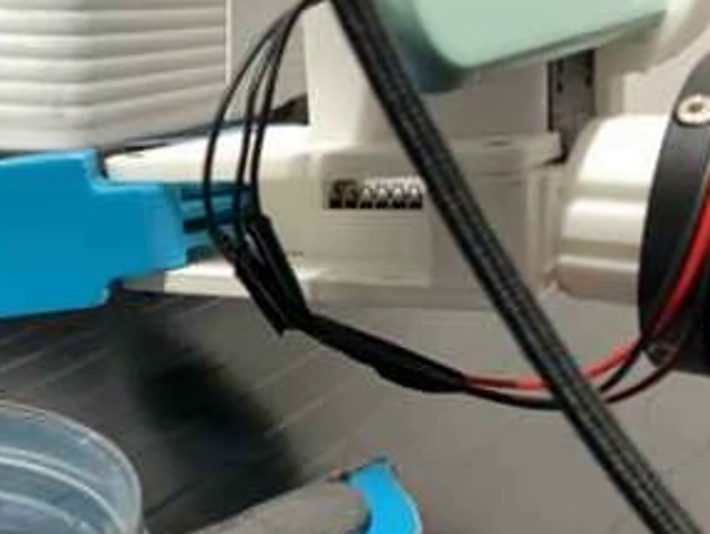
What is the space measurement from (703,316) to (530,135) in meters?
0.043

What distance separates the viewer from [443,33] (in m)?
0.137

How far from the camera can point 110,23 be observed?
0.383 m

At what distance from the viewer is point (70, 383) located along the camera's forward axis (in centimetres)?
28.5

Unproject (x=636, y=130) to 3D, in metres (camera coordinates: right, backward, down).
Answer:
(0.047, -0.201, -0.023)

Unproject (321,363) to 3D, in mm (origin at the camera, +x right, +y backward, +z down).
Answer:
(-9, -309, 27)

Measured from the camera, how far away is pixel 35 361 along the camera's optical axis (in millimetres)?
301

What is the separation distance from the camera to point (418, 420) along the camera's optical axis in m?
0.273

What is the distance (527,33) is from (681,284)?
0.155 ft

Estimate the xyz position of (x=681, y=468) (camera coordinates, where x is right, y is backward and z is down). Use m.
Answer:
(0.069, -0.245, 0.043)

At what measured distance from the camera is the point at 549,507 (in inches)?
8.95

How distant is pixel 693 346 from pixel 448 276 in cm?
4.2

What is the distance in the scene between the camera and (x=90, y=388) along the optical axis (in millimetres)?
282

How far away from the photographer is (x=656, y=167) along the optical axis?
18.3cm

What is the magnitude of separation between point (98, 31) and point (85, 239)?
0.554ft

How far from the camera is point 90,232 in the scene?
22.6 cm
